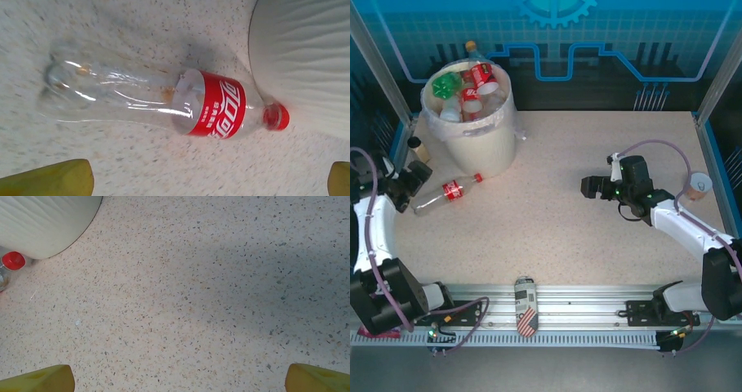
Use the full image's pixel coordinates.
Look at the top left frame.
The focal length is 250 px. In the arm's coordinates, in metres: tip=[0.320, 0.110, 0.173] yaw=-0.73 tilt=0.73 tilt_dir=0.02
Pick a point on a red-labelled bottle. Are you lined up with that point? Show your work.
Red-labelled bottle: at (194, 98)
Spot straight below the gripper: (112, 119)
Offset right in the image ≈ 0.054 m
Offset up in the image ≈ 0.020 m
Image right, in the arm's axes = (cos(yaw), sin(yaw)) = (cos(-0.73), sin(-0.73)) = (0.745, -0.667)
Image up, in the arm's axes = (-sin(yaw), cos(yaw)) = (0.667, 0.745)
Move = offset right * image right + offset up * image up = 0.054 * (0.745, -0.667) + 0.020 * (0.667, 0.745) = (0.054, -0.021) m
New position = tip + move = (0.320, 0.110) + (0.054, -0.021) = (0.374, 0.089) m
Length of the move = sqrt(0.054^2 + (-0.021)^2) = 0.058 m
Lined up (within 0.02 m)? 0.058 >= 0.02, so no
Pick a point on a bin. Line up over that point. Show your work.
Bin: at (335, 56)
Spot straight below the gripper: (112, 119)
Offset right in the image ≈ 0.158 m
Offset up in the image ≈ 0.056 m
Image right, in the arm's axes = (cos(yaw), sin(yaw)) = (cos(-0.73), sin(-0.73)) = (0.745, -0.667)
Image up, in the arm's axes = (-sin(yaw), cos(yaw)) = (0.667, 0.745)
Move = offset right * image right + offset up * image up = 0.158 * (0.745, -0.667) + 0.056 * (0.667, 0.745) = (0.155, -0.064) m
New position = tip + move = (0.320, 0.110) + (0.155, -0.064) = (0.475, 0.046) m
Length of the move = sqrt(0.155^2 + (-0.064)^2) = 0.168 m
Lined up before the move (within 0.02 m)? 0.168 >= 0.02, so no
